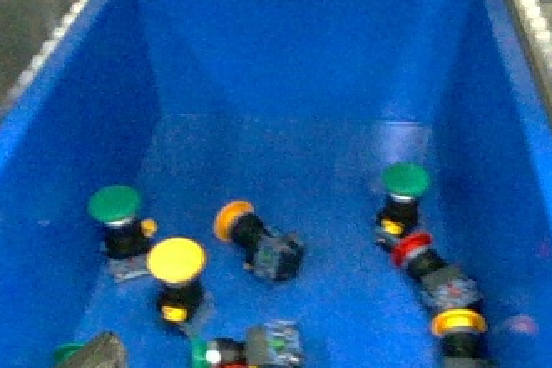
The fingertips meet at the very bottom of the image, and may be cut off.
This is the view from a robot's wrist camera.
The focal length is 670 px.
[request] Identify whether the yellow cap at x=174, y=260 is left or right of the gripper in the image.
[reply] It's left for the yellow cap at x=174, y=260.
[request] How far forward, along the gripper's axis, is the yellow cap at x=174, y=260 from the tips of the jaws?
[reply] That'd be 33.6 centimetres.
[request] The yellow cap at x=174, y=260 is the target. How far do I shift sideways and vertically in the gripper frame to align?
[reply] It's 12.5 centimetres left and 21.0 centimetres down in the gripper's frame.
